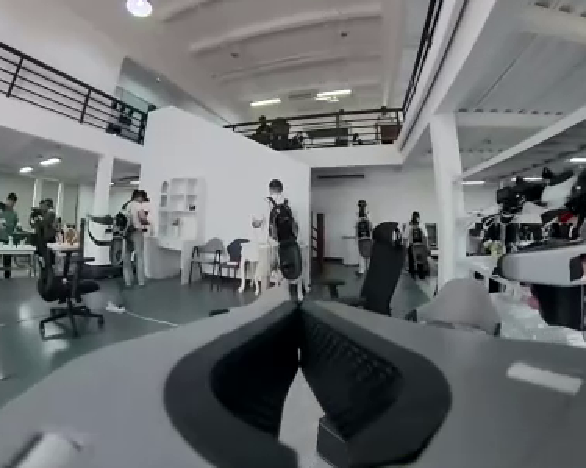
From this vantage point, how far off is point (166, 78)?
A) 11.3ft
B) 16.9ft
B
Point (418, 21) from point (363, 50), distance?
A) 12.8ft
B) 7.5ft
B
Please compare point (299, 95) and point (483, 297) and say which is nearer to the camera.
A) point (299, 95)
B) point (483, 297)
B
